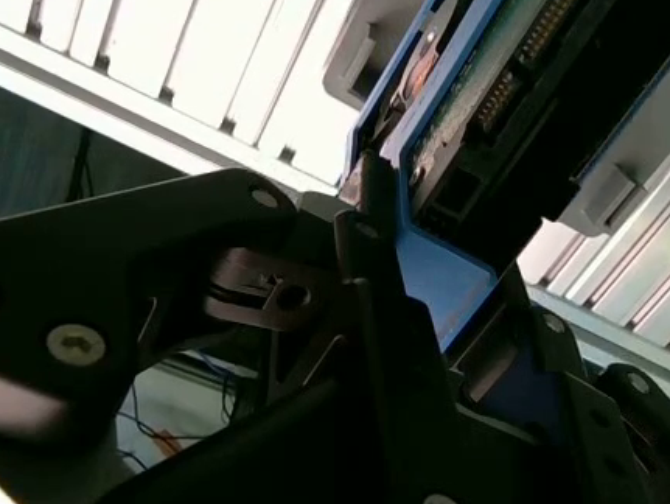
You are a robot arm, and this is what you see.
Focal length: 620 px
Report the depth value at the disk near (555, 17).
I'd say 0.113 metres.
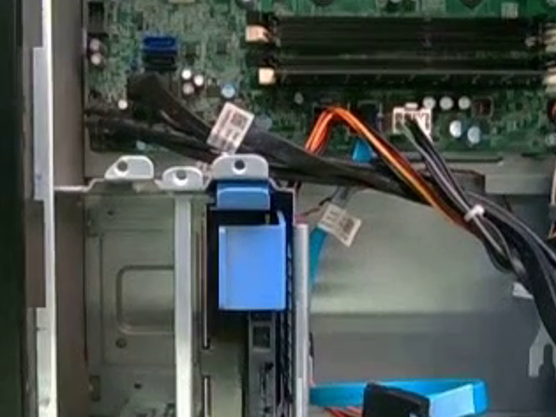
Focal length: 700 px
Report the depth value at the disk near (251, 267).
I'd say 0.218 metres.
